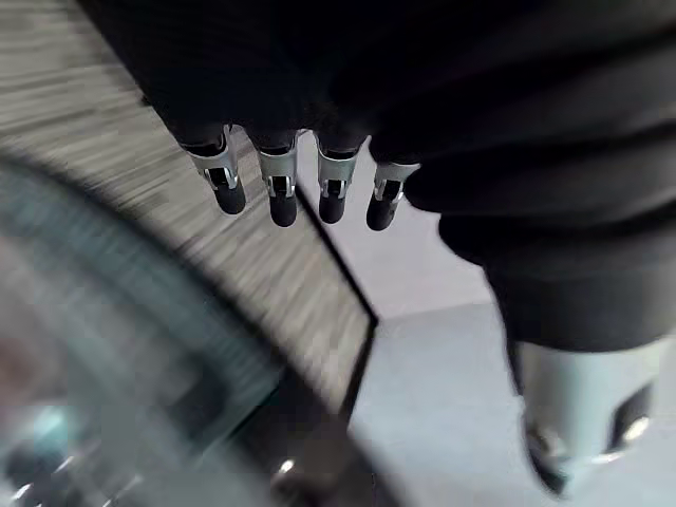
1. depth from camera for the spot at pixel <604, 456>
(Unit: millimetres) Leave out the unit.
130
2. depth from camera for the spot at pixel <238, 454>
(Unit: millimetres) Leave out the unit.
121
3. depth from camera for the spot at pixel <95, 166>
(Unit: millimetres) Leave out the unit.
705
